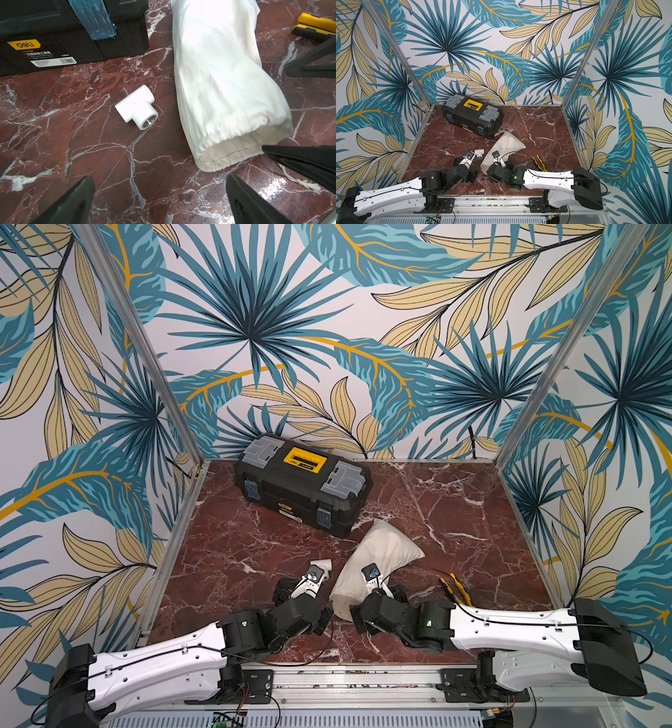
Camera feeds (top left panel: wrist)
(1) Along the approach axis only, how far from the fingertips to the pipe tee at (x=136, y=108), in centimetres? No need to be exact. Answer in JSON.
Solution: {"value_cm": 13}
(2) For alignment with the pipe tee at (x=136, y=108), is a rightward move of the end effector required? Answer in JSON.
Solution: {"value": false}
